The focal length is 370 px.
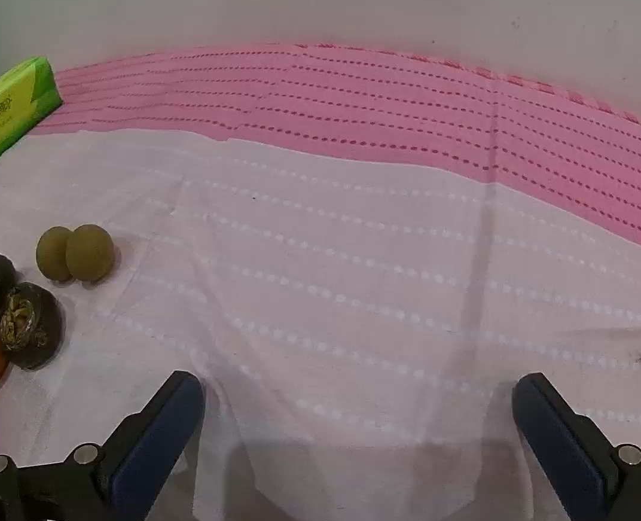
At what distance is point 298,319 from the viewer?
12.9 cm

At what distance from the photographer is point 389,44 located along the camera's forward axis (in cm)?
26.0

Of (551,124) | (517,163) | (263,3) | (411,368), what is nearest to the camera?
(411,368)

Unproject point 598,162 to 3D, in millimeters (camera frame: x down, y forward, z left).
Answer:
(-61, 171, -167)

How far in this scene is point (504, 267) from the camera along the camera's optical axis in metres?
0.13

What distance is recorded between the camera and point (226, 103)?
0.759 ft

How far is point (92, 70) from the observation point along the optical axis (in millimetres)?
347

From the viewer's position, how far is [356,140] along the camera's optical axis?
191mm

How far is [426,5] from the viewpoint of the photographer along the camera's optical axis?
0.22 meters

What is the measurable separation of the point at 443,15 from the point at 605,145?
153 millimetres

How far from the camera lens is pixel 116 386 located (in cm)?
11.7

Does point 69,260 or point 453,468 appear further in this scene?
point 69,260

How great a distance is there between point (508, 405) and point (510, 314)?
34mm

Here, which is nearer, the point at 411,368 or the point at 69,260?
the point at 411,368

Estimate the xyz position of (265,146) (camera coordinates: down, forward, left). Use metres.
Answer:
(-0.062, 0.195, 0.031)

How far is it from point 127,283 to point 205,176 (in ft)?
0.23

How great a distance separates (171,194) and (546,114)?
23.8 centimetres

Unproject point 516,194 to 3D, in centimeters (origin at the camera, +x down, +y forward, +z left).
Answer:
(-3.3, 15.7, -9.3)

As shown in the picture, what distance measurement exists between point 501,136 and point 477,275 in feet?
0.35

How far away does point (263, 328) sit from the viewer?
0.13m

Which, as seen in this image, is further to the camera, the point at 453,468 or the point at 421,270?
the point at 421,270

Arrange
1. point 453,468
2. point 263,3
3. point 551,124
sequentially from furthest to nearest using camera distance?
point 263,3, point 551,124, point 453,468

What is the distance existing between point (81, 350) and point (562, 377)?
0.18 metres
